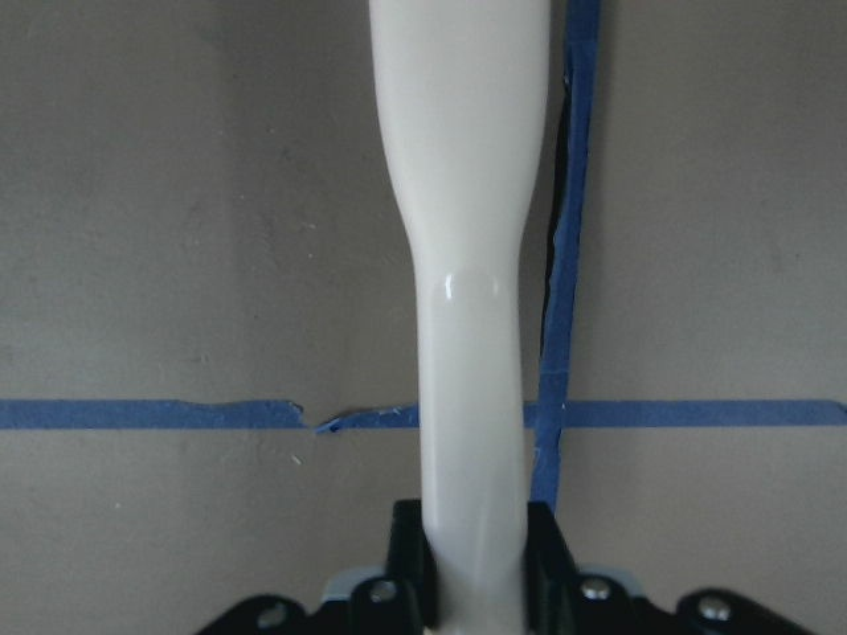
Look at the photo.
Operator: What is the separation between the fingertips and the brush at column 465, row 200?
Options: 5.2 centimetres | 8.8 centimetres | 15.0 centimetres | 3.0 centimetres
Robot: 8.8 centimetres
